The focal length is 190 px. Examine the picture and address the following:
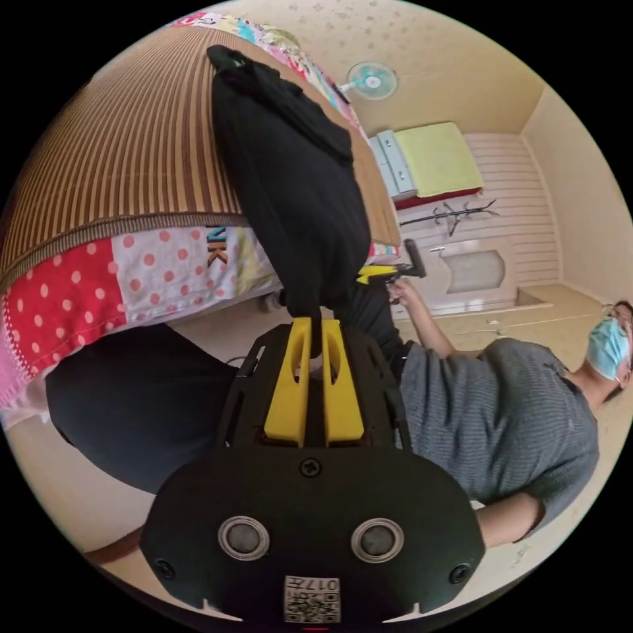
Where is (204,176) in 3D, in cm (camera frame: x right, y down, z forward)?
(-13.0, -16.5, 14.6)

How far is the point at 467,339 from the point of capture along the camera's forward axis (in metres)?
1.45

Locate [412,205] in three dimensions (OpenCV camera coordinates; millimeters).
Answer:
(1344, -1702, 2195)

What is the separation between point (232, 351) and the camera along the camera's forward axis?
35.83 inches

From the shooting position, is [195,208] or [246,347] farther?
[246,347]

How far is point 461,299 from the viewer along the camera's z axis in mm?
2487

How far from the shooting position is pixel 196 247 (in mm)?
165

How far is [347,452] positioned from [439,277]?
319.9 centimetres

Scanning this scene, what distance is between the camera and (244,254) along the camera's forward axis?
0.751 ft

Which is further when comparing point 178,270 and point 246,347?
point 246,347

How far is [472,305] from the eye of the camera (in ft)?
7.98

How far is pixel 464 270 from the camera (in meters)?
2.31

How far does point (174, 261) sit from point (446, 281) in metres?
3.25

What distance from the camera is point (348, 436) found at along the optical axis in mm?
61

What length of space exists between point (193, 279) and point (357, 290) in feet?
1.71

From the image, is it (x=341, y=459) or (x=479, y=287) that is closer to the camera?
(x=341, y=459)

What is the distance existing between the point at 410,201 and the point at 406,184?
1.180ft
